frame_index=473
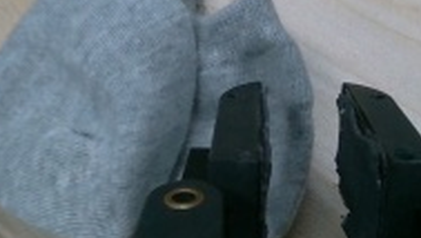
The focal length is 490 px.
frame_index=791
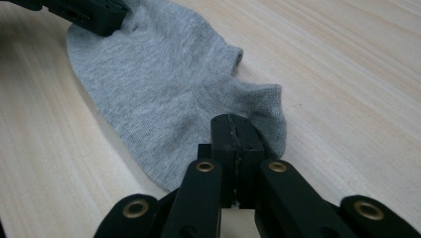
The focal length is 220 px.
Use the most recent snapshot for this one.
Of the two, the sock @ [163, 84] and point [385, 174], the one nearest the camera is point [385, 174].
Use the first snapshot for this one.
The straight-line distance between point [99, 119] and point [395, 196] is 6 centimeters.
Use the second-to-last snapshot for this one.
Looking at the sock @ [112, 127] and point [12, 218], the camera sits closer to the sock @ [112, 127].
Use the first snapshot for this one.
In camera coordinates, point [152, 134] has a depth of 10 centimeters.
